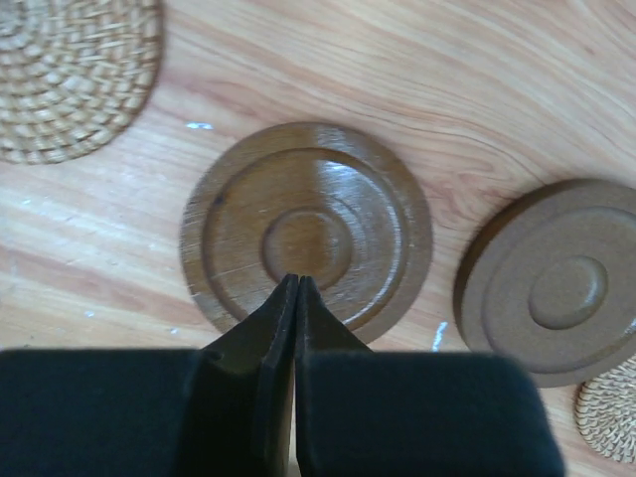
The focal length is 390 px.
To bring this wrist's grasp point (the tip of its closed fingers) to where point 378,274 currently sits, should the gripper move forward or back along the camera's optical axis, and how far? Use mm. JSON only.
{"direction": "forward", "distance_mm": 25}

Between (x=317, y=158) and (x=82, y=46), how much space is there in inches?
3.72

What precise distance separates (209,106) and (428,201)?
0.102m

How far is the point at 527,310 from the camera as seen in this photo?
18.8 centimetres

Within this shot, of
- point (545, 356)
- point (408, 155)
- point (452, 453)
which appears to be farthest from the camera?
point (545, 356)

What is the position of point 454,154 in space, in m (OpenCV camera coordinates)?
(0.061, -0.035, 0.168)

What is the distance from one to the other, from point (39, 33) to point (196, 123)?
0.197 ft

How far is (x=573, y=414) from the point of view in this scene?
226 millimetres

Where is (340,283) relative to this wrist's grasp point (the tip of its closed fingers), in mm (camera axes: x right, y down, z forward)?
(18, 2, 25)

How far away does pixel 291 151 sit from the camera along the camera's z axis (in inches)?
6.08

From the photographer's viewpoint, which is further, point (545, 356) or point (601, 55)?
point (545, 356)

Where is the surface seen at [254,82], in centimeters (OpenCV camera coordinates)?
(-2.4, -6.0, 15.2)

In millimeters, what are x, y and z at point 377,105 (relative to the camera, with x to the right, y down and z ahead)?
(25, -54, 159)

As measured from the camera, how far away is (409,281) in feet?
0.578

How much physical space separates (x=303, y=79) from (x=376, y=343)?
13.0 cm

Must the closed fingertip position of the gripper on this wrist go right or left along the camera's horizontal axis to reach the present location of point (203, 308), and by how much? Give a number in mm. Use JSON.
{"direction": "left", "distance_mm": 44}

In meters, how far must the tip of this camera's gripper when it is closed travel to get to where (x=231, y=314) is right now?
0.045

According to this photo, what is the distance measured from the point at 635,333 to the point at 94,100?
27.2cm

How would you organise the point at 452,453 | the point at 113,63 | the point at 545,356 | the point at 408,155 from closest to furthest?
the point at 452,453
the point at 113,63
the point at 408,155
the point at 545,356

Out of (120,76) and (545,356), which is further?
(545,356)

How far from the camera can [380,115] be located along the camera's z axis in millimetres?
160

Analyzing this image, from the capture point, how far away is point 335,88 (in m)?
0.155

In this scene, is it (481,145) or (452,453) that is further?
(481,145)

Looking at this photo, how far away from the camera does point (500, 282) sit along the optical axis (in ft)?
0.593

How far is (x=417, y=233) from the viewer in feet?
0.554

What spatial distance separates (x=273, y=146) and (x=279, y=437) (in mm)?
109

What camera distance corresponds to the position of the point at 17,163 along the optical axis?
152mm
